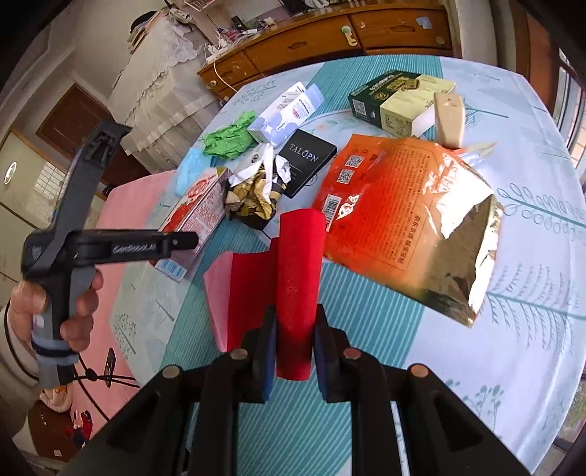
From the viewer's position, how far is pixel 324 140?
0.761 ft

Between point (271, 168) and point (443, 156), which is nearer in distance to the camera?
point (443, 156)

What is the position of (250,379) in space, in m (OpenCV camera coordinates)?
(-0.015, 0.044, 0.067)

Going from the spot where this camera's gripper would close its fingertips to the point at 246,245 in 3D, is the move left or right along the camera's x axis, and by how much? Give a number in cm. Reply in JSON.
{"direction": "left", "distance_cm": 4.8}

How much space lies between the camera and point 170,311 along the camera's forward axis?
0.243 metres

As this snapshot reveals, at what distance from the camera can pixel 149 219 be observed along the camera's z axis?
0.378 meters

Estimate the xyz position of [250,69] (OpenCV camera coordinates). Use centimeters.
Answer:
(-20.1, -84.2, 76.7)

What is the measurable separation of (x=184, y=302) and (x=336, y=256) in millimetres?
183

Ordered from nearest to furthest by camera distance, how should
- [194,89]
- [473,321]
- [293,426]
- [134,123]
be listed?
1. [473,321]
2. [293,426]
3. [194,89]
4. [134,123]

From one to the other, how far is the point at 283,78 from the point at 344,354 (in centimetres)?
50.5

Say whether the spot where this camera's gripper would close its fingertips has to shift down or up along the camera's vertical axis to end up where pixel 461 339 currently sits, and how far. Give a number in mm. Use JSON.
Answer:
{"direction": "down", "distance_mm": 21}

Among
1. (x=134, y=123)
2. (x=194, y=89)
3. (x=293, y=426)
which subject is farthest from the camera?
(x=134, y=123)

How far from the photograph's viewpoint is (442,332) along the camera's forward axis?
0.383 feet

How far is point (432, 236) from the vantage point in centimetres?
13.2

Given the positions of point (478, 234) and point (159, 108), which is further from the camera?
point (159, 108)

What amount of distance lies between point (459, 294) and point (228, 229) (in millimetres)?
230

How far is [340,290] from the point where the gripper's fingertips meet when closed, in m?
0.047

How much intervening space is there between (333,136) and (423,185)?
135 mm

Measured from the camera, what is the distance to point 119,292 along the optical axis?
34.3 centimetres

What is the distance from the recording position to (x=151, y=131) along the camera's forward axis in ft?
4.099

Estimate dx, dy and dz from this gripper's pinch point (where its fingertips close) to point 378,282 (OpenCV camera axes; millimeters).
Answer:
(59, -15, 22)

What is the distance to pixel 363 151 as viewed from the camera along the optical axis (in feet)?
0.557

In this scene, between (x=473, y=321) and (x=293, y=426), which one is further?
(x=293, y=426)

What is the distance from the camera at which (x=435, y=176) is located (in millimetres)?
128

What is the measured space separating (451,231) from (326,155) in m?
0.140

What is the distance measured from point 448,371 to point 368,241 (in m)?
0.109

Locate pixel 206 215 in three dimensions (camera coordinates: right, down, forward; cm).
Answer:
(-9.2, -3.9, 22.2)
